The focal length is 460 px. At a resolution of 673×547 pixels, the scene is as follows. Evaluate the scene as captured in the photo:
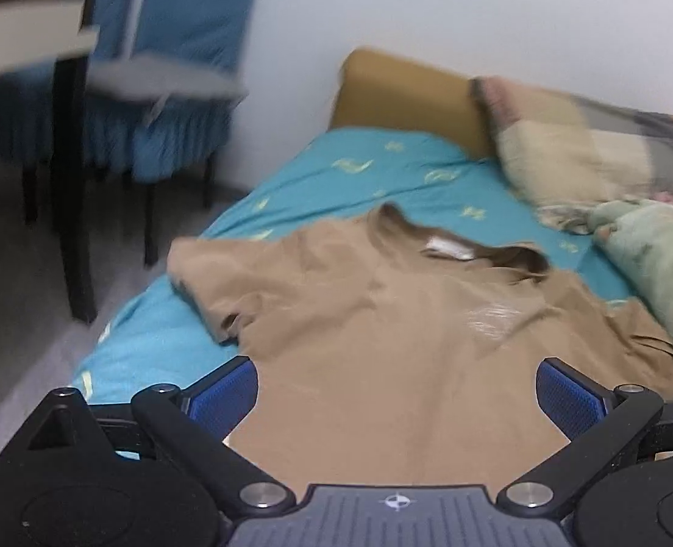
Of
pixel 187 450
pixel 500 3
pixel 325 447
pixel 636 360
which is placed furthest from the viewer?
pixel 500 3

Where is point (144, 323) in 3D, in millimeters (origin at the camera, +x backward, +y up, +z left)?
(-383, -46, 175)

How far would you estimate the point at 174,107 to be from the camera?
89.3cm

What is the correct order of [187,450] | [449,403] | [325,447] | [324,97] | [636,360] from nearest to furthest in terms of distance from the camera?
[187,450]
[325,447]
[449,403]
[636,360]
[324,97]

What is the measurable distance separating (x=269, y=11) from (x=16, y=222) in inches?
37.48

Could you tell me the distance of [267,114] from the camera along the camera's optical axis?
4.096ft

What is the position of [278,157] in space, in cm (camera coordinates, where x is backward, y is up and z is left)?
(-130.1, 33.9, 17.4)

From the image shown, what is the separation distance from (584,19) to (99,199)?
1.504 m

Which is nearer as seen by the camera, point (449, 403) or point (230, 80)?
point (449, 403)

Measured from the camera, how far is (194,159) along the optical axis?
1088 millimetres

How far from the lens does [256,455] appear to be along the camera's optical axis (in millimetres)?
275

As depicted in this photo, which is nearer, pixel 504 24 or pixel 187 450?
pixel 187 450

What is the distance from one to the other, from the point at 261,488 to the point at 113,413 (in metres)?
0.047

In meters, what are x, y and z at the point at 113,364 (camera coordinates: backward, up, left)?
(-0.336, -0.076, 0.185)

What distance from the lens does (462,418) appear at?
329mm

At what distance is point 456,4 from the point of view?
0.988m

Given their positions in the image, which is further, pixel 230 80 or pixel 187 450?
pixel 230 80

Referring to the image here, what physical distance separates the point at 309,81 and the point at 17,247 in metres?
0.932

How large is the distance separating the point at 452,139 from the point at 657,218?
1.721 ft

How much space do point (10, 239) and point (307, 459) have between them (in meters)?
1.184

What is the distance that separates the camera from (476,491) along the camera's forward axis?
0.060 m

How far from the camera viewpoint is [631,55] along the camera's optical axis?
928mm

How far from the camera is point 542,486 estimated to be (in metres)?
0.059
